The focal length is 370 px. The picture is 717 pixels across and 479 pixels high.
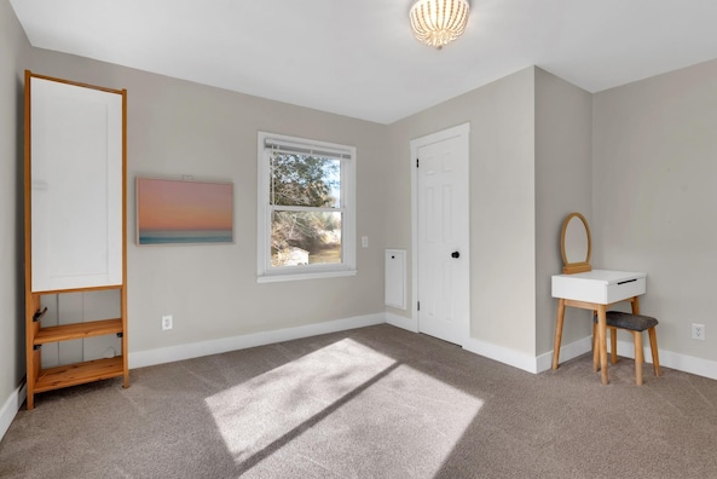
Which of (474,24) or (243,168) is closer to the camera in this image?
(474,24)

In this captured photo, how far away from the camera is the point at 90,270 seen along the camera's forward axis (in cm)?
254

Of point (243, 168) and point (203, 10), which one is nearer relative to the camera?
point (203, 10)

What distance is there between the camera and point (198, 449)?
1918 mm

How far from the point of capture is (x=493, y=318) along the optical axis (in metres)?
3.19

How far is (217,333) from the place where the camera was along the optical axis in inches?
133

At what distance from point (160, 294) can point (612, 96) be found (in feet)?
14.3

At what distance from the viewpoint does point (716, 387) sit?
254 cm

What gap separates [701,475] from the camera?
1.64 metres

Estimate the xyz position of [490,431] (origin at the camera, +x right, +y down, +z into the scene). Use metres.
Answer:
(0.74, 1.07, 2.03)

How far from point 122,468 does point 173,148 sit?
2361 mm

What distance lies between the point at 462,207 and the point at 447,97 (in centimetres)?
109

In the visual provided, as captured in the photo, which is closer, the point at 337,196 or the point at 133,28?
the point at 133,28

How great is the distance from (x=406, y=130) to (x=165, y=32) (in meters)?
2.48

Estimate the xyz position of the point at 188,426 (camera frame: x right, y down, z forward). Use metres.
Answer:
(-0.98, 1.07, 2.14)

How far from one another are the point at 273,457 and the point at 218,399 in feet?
2.67

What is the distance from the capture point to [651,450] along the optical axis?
183 centimetres

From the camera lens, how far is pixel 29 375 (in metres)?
2.34

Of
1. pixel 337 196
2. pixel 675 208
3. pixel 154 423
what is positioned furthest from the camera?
pixel 337 196

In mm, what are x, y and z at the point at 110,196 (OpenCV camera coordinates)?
(-1705, -297, 2584)

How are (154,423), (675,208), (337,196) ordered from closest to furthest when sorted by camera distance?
(154,423) → (675,208) → (337,196)

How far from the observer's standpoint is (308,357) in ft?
10.7

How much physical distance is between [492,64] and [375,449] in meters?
2.80
